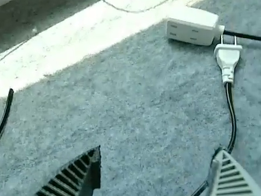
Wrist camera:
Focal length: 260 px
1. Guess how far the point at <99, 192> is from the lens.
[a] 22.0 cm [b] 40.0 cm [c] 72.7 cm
a
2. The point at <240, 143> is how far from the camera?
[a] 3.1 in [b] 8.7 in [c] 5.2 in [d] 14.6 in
b
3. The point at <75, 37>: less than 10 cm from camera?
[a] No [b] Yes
a
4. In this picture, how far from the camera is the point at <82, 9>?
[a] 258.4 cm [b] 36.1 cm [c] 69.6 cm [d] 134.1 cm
b
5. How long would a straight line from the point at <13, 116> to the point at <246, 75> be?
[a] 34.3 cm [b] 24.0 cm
b
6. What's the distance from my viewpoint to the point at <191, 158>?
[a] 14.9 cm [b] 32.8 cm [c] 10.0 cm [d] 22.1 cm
d
